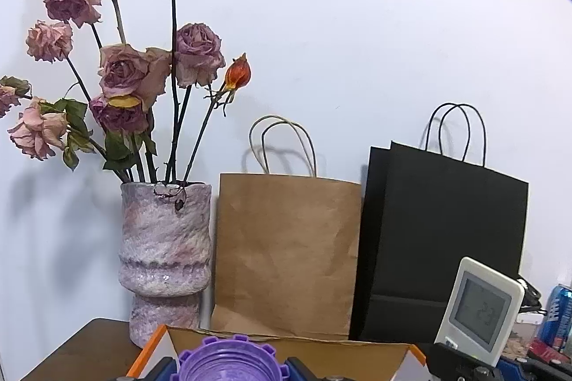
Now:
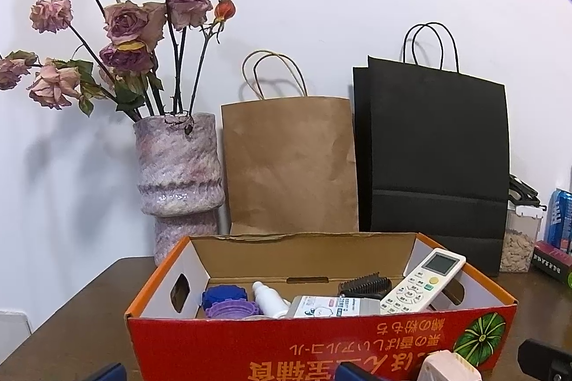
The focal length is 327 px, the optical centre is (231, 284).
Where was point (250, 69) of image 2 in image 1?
[258, 135]
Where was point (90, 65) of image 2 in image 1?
[83, 107]
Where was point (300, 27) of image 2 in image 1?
[320, 92]
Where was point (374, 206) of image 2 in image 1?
[370, 308]
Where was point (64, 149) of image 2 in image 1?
[51, 189]
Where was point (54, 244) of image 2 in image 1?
[30, 286]
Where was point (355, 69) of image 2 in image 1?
[373, 149]
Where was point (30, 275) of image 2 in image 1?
[4, 310]
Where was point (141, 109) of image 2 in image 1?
[132, 170]
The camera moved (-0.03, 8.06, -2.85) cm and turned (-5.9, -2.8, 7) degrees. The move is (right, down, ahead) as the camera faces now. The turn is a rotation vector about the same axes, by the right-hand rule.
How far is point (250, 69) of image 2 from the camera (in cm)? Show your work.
In image 1: (258, 135)
Lens distortion: too large to triangulate
Estimated depth ~ 46.2 cm
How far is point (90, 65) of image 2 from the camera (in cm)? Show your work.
In image 1: (83, 107)
Lens distortion: too large to triangulate
Estimated depth ~ 39.3 cm
